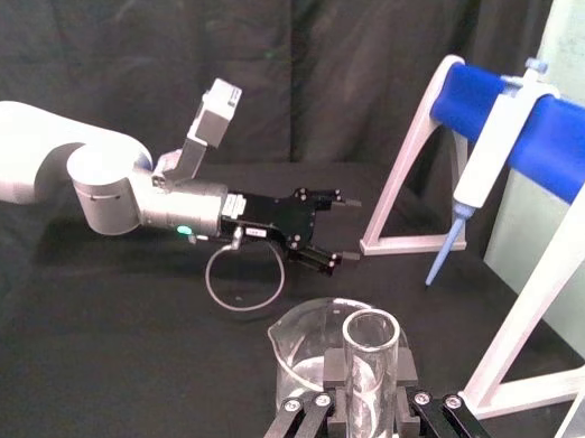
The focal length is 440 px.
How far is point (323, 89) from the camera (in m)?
0.853
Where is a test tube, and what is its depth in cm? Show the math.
Pixel: (371, 331)
Edges: (345, 380), (396, 380)
Size in pixels = 396 - 345 = 51 px
Physical size ≈ 1.6 cm
Distance = focal length * physical size / size in pixels = 440 * 1.6 / 51 = 13.8 cm
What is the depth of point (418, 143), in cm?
57.0
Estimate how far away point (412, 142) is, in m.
0.568
